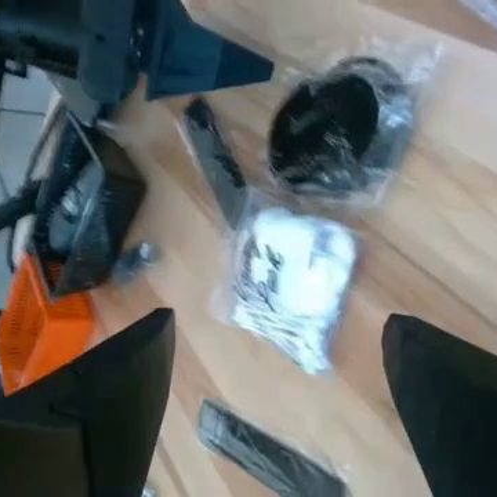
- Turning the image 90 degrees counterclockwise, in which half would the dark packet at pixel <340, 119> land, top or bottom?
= top
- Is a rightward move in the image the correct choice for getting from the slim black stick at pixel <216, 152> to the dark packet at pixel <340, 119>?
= yes
